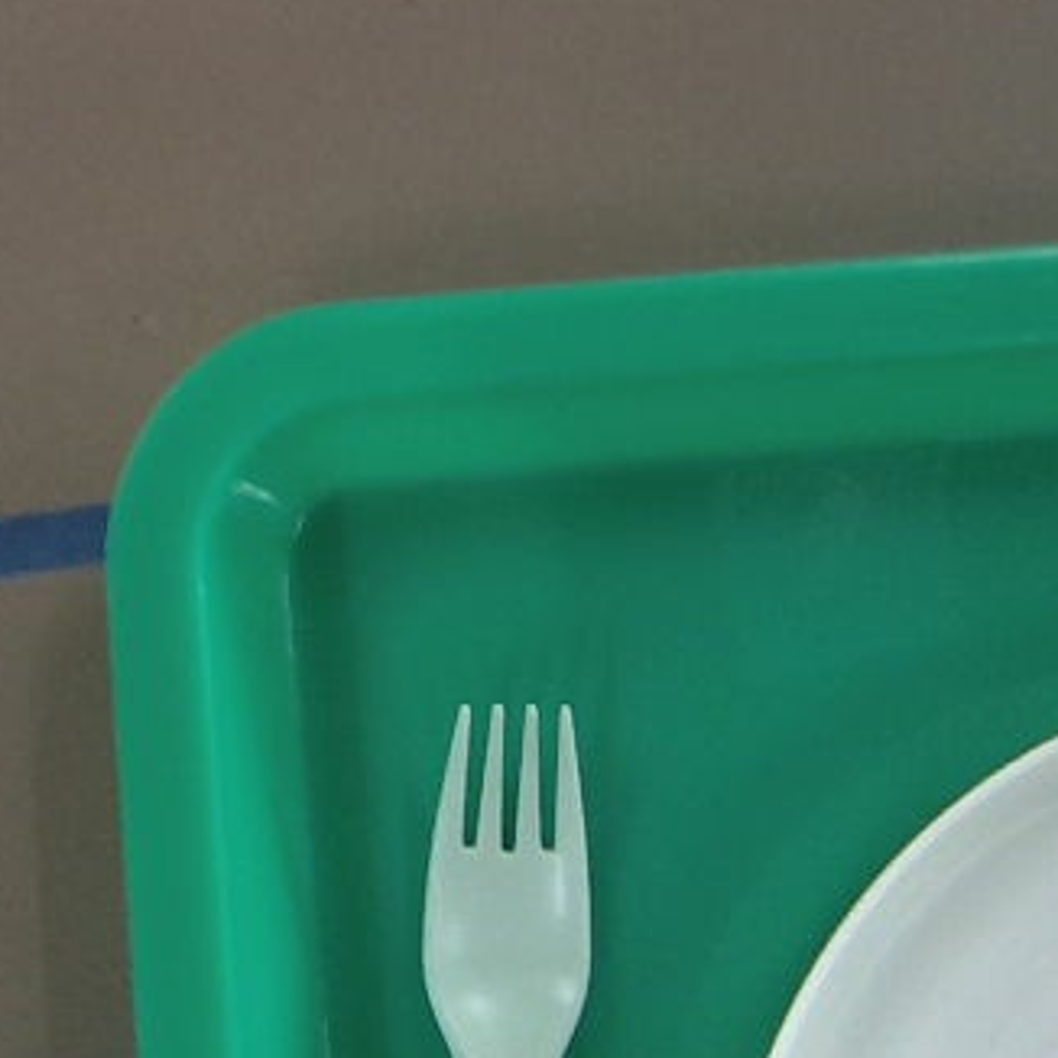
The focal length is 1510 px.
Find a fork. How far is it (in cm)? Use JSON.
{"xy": [507, 903], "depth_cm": 23.6}
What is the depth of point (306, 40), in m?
0.259
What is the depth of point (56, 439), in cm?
25.2
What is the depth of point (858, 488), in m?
0.247
